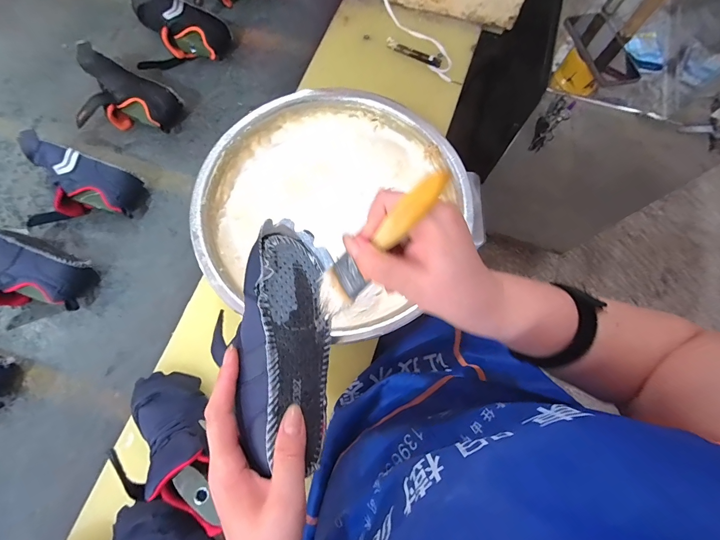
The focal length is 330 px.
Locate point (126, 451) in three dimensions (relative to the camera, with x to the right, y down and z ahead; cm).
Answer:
(-29.3, 22.7, 41.1)

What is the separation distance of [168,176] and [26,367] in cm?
35.3

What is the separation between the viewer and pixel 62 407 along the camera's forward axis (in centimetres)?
45.8

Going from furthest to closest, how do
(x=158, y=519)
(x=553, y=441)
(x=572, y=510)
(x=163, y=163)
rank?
(x=163, y=163)
(x=158, y=519)
(x=553, y=441)
(x=572, y=510)

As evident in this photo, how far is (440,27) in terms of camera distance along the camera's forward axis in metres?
0.630

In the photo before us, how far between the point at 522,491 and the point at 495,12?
75.8 cm

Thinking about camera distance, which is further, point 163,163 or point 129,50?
point 129,50

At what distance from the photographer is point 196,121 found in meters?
0.606

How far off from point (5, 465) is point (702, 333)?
31.93 inches

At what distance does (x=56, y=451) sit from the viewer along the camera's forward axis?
0.439m

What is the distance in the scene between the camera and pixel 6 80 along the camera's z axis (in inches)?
25.00

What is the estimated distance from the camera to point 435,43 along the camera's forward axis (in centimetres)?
60.5

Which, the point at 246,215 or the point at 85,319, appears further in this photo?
the point at 85,319

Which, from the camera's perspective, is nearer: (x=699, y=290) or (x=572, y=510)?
(x=572, y=510)

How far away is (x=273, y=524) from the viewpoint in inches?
8.23

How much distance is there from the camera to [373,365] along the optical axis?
1.420 ft

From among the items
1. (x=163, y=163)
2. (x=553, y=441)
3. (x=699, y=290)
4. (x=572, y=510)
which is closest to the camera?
(x=572, y=510)

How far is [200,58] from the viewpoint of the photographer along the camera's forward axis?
0.647 m

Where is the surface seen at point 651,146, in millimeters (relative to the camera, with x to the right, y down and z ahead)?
(927, -393, 1037)

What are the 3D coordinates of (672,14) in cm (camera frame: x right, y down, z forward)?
(72.0, -59.1, 75.2)

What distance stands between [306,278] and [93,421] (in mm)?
417

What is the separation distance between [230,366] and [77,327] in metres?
0.411

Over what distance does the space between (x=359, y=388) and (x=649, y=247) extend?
1.537 meters
